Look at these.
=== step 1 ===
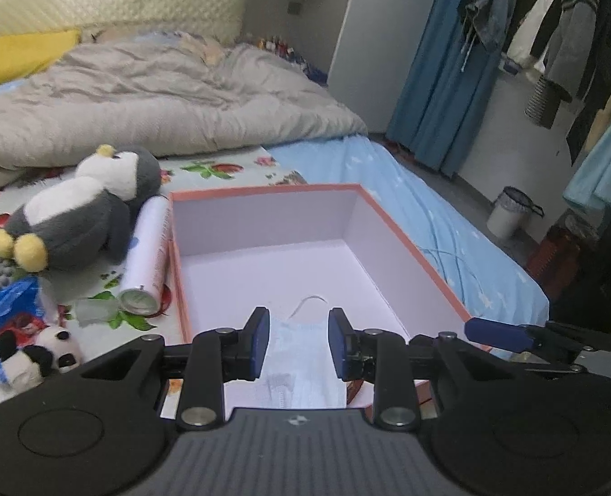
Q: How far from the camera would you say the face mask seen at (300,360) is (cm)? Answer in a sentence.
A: Relative to the camera, the face mask seen at (300,360) sits at a depth of 39.6 cm.
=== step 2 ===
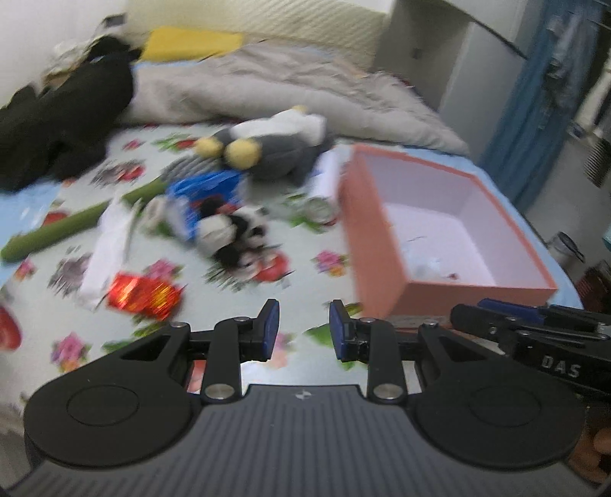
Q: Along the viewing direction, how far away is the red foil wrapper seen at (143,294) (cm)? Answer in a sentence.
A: From the lens, the red foil wrapper seen at (143,294) is about 31.5 cm away.
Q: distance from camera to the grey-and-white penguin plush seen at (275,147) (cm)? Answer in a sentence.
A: The distance from the camera to the grey-and-white penguin plush seen at (275,147) is 47.5 cm.
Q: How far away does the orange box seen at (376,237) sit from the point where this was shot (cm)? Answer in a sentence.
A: The picture puts the orange box seen at (376,237) at a depth of 36.4 cm.
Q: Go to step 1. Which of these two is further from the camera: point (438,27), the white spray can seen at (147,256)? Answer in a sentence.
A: As for point (438,27) and the white spray can seen at (147,256), the farther away is point (438,27).
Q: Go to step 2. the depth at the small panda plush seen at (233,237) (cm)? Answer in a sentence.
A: Looking through the camera, the small panda plush seen at (233,237) is about 39.8 cm away.
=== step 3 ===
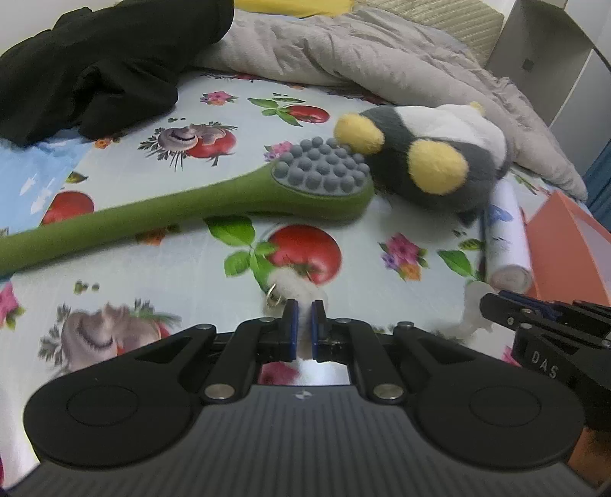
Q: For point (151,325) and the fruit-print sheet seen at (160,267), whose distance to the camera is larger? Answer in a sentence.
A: Seen from the camera, of point (151,325) and the fruit-print sheet seen at (160,267) the further one is the fruit-print sheet seen at (160,267).
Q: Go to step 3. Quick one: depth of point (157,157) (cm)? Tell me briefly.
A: Point (157,157) lies at roughly 29.5 cm from the camera.
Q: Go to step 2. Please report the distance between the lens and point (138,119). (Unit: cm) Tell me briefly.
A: Point (138,119) lies at roughly 64.1 cm from the camera.
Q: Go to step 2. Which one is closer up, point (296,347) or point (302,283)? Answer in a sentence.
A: Between point (296,347) and point (302,283), the one that comes first in depth is point (296,347).
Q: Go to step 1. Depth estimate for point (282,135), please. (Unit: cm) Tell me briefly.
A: Point (282,135) lies at roughly 83.2 cm from the camera.
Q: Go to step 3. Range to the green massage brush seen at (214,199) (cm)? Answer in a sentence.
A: From where the picture was taken, the green massage brush seen at (214,199) is about 24.4 cm away.
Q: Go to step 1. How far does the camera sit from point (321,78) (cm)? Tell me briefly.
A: Point (321,78) has a depth from the camera of 183.2 cm.
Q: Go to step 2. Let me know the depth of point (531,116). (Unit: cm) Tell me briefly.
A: The distance from the camera to point (531,116) is 160.6 cm.
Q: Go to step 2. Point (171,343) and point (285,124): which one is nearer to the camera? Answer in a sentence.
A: Of point (171,343) and point (285,124), the camera is closer to point (171,343).
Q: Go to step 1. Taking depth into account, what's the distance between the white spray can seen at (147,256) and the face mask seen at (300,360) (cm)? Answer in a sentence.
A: The direct distance between the white spray can seen at (147,256) and the face mask seen at (300,360) works out to 24.3 cm.
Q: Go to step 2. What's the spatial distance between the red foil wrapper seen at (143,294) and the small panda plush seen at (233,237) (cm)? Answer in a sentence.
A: The vector from the red foil wrapper seen at (143,294) to the small panda plush seen at (233,237) has a length of 15.0 cm.
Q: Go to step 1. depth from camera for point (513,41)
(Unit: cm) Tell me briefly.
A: Point (513,41) has a depth from the camera of 116.6 cm.
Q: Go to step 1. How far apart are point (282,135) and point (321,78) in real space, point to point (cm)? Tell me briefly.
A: The distance separating point (282,135) and point (321,78) is roughly 124.1 cm.
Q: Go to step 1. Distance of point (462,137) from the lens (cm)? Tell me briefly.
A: In camera coordinates, point (462,137) has a depth of 207.7 cm.
